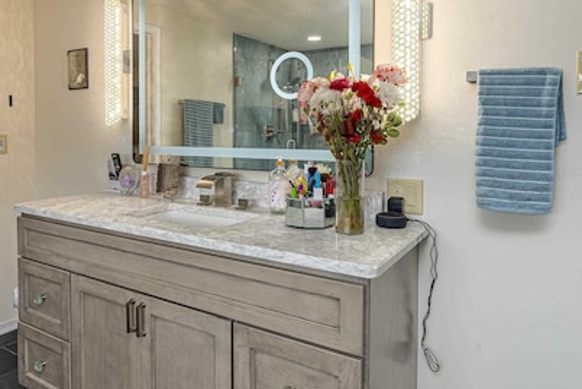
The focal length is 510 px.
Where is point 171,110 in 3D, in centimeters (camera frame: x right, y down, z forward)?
(-58, -40, 239)

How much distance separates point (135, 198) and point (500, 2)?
1.68 m

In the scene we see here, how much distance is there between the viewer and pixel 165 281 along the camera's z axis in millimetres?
1617

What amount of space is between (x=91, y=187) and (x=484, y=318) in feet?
6.77

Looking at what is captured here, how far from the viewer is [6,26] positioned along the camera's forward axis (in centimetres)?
282

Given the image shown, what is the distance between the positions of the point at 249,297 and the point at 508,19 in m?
1.16

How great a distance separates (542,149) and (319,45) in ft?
2.78

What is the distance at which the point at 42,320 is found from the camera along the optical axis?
6.61 feet

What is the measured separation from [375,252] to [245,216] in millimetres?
779

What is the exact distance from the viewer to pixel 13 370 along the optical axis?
241 centimetres

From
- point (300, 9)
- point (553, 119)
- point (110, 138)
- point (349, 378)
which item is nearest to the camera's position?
point (349, 378)

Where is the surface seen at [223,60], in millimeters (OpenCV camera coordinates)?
(-294, -576, 2179)

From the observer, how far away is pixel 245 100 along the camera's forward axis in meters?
2.12

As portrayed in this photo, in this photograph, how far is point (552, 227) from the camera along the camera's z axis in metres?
1.62

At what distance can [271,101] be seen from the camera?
2059mm

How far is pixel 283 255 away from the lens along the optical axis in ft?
4.48

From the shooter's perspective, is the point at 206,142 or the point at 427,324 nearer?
the point at 427,324

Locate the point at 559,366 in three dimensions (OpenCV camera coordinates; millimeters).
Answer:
(804, 524, 1618)

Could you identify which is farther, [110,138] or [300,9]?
[110,138]

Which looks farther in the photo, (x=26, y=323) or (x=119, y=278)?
(x=26, y=323)

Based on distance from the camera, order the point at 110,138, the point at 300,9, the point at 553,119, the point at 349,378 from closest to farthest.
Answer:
the point at 349,378
the point at 553,119
the point at 300,9
the point at 110,138

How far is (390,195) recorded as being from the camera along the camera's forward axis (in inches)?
73.7

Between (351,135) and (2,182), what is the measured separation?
7.39ft
